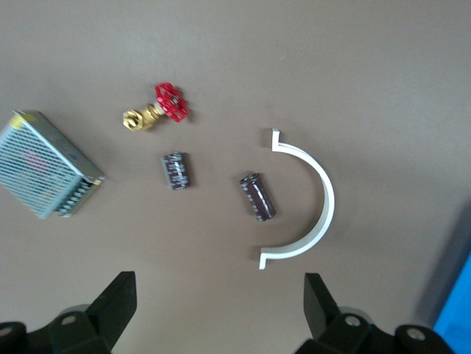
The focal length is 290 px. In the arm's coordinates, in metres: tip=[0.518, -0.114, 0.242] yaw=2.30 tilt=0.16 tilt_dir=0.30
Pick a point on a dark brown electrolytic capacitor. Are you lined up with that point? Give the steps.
Dark brown electrolytic capacitor: pixel (252, 186)
Where the gripper would land: (241, 186)
Gap right in the image ≈ 0.015 m
Gap up in the image ≈ 0.000 m
Image right, in the arm's axes = (cos(yaw), sin(yaw)) = (cos(2.30), sin(2.30)) = (-0.666, 0.746)
Image up, in the arm's axes = (-sin(yaw), cos(yaw)) = (-0.746, -0.666)
Move = gap right * image right + gap up * image up = 0.015 * (-0.666, 0.746) + 0.000 * (-0.746, -0.666) = (-0.010, 0.011) m
Goal = tip + move = (0.518, -0.114) + (-0.010, 0.011) = (0.508, -0.103) m
Distance to move = sqrt((-0.010)^2 + 0.011^2) = 0.015 m
Lined up (within 0.02 m)? 0.015 < 0.02, so yes
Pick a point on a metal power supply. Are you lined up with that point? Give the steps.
Metal power supply: pixel (45, 169)
Where the gripper would land: (241, 186)
Gap right in the image ≈ -0.268 m
Gap up in the image ≈ 0.026 m
Image right, in the arm's axes = (cos(yaw), sin(yaw)) = (cos(2.30), sin(2.30)) = (-0.666, 0.746)
Image up, in the arm's axes = (-sin(yaw), cos(yaw)) = (-0.746, -0.666)
Move = gap right * image right + gap up * image up = -0.268 * (-0.666, 0.746) + 0.026 * (-0.746, -0.666) = (0.159, -0.217) m
Goal = tip + move = (0.518, -0.114) + (0.159, -0.217) = (0.677, -0.331) m
Distance to move = sqrt(0.159^2 + (-0.217)^2) = 0.269 m
Lined up (within 0.02 m)? 0.269 >= 0.02, so no
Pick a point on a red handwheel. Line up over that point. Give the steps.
Red handwheel: pixel (171, 101)
Where the gripper would land: (241, 186)
Gap right in the image ≈ -0.083 m
Gap up in the image ≈ 0.111 m
Image right, in the arm's axes = (cos(yaw), sin(yaw)) = (cos(2.30), sin(2.30)) = (-0.666, 0.746)
Image up, in the arm's axes = (-sin(yaw), cos(yaw)) = (-0.746, -0.666)
Move = gap right * image right + gap up * image up = -0.083 * (-0.666, 0.746) + 0.111 * (-0.746, -0.666) = (-0.028, -0.136) m
Goal = tip + move = (0.518, -0.114) + (-0.028, -0.136) = (0.490, -0.250) m
Distance to move = sqrt((-0.028)^2 + (-0.136)^2) = 0.139 m
Lined up before moving (within 0.02 m)? 0.139 >= 0.02, so no
